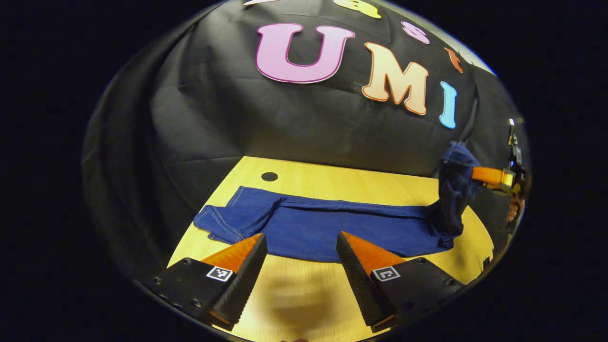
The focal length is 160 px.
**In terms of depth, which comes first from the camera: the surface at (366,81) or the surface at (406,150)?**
surface at (366,81)

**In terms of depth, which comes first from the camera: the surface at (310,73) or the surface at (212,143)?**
surface at (310,73)

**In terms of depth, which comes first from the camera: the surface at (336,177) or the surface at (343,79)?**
surface at (343,79)

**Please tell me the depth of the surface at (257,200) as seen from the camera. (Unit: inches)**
13.4

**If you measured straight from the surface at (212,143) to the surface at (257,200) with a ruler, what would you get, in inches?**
13.1

